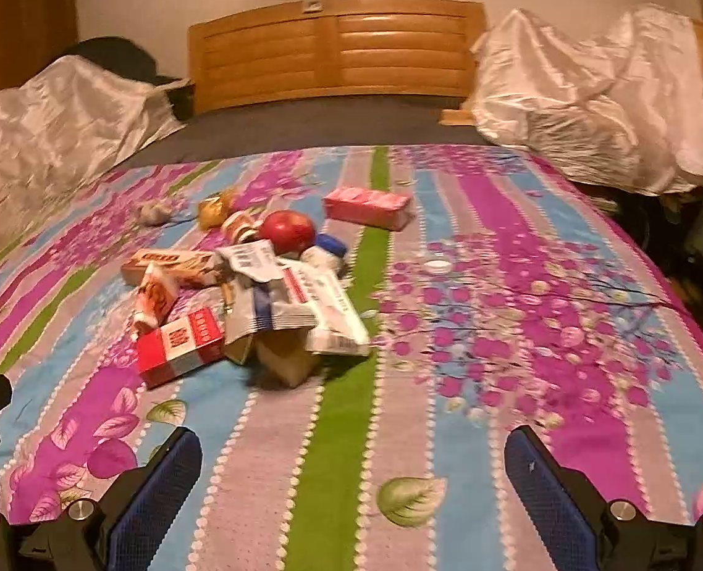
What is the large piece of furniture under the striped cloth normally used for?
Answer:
Sleeping on
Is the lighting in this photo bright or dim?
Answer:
Dim
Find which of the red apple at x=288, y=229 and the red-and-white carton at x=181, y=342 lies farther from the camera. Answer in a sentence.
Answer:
Of the red apple at x=288, y=229 and the red-and-white carton at x=181, y=342, the more remote from the camera is the red apple.
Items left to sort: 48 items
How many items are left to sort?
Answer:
48 items
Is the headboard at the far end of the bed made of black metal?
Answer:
No, it's brown wood.
